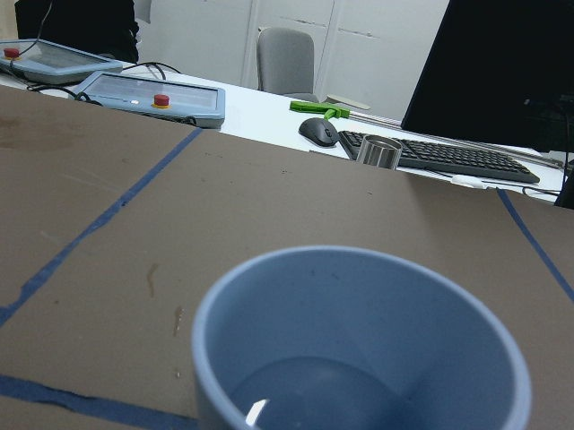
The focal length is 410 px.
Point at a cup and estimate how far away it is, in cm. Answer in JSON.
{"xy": [379, 151], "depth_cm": 57.0}
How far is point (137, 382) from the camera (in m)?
0.210
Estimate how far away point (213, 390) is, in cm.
14.3
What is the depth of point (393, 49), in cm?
223.5
